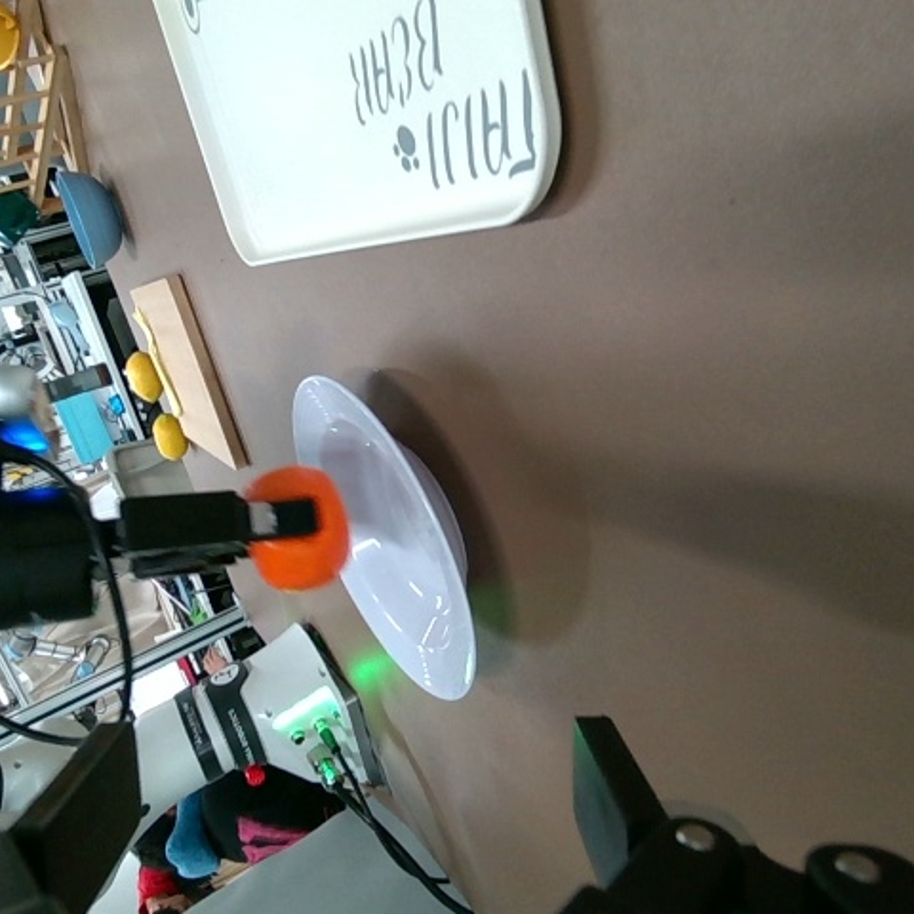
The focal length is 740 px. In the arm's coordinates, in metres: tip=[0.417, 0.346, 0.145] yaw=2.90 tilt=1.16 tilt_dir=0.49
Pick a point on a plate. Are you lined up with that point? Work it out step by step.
Plate: at (404, 576)
Spot straight below the gripper: (788, 488)
Offset right in the picture ≈ -0.197 m
Offset up in the picture ≈ -0.258 m
Picture right, in the arm's axes = (cos(yaw), sin(yaw)) = (cos(2.90), sin(2.90)) = (-0.971, 0.239)
Picture up, in the arm's axes = (-sin(yaw), cos(yaw)) = (-0.239, -0.971)
Move = offset right · picture right + offset up · picture up = -0.197 · (-0.971, 0.239) + (-0.258) · (-0.239, -0.971) = (0.253, 0.203) m
New position = tip + move = (0.417, 0.346) + (0.253, 0.203) = (0.670, 0.549) m
Length of the move = √(0.253² + 0.203²) = 0.324 m
Lined up (within 0.02 m)? 0.324 ≥ 0.02, so no
